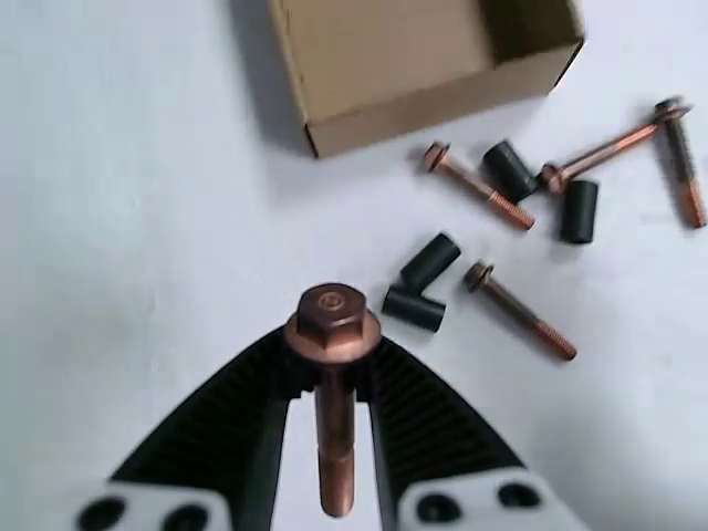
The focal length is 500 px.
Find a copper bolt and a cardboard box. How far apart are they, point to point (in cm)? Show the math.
Copper bolt: pixel (438, 160), depth ≈ 27.9 cm
Cardboard box: pixel (382, 69), depth ≈ 29.3 cm
Difference across the image ≈ 6.4 cm
Depth difference = 29.3 − 27.9 = 1.4 cm
Total distance = √(difference across the image² + depth difference²) = √(6.4² + 1.4²) = 6.6 cm
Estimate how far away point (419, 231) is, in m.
0.285
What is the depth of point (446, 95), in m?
0.255
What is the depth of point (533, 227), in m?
0.281
